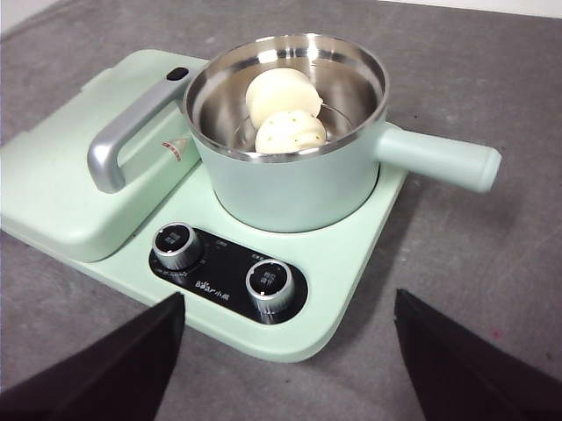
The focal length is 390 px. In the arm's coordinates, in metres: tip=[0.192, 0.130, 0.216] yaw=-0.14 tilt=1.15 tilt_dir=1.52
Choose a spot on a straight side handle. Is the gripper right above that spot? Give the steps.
Straight side handle: pixel (438, 157)
Where the gripper would land: below the picture
Offset right in the picture: about 0.089 m
Offset up in the picture: about 0.151 m
Picture right, in the arm's axes = (cos(yaw), sin(yaw)) = (cos(-0.14), sin(-0.14)) = (0.990, -0.140)
Picture up, in the arm's axes = (-sin(yaw), cos(yaw)) = (0.140, 0.990)
Move = offset right * picture right + offset up * picture up = 0.089 * (0.990, -0.140) + 0.151 * (0.140, 0.990) = (0.109, 0.137) m
New position = tip + move = (0.192, 0.130) + (0.109, 0.137) = (0.301, 0.267) m
Distance to move = sqrt(0.109^2 + 0.137^2) = 0.175 m
Lined up (within 0.02 m)? 0.175 >= 0.02, so no
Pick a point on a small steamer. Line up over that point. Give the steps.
Small steamer: pixel (298, 181)
Where the gripper would land: below the picture
Offset right in the picture: about -0.008 m
Offset up in the picture: about 0.140 m
Picture right, in the arm's axes = (cos(yaw), sin(yaw)) = (cos(-0.14), sin(-0.14)) = (0.990, -0.140)
Picture up, in the arm's axes = (-sin(yaw), cos(yaw)) = (0.140, 0.990)
Move = offset right * picture right + offset up * picture up = -0.008 * (0.990, -0.140) + 0.140 * (0.140, 0.990) = (0.012, 0.140) m
New position = tip + move = (0.192, 0.130) + (0.012, 0.140) = (0.204, 0.270) m
Distance to move = sqrt(0.012^2 + 0.140^2) = 0.141 m
Lined up already (within 0.02 m)? 0.141 >= 0.02, so no
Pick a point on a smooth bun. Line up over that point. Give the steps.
Smooth bun: pixel (279, 90)
Where the gripper would land: below the picture
Offset right in the picture: about -0.020 m
Offset up in the picture: about 0.237 m
Picture right, in the arm's axes = (cos(yaw), sin(yaw)) = (cos(-0.14), sin(-0.14)) = (0.990, -0.140)
Picture up, in the arm's axes = (-sin(yaw), cos(yaw)) = (0.140, 0.990)
Move = offset right * picture right + offset up * picture up = -0.020 * (0.990, -0.140) + 0.237 * (0.140, 0.990) = (0.013, 0.237) m
New position = tip + move = (0.192, 0.130) + (0.013, 0.237) = (0.205, 0.367) m
Distance to move = sqrt(0.013^2 + 0.237^2) = 0.237 m
Lined up already (within 0.02 m)? 0.237 >= 0.02, so no
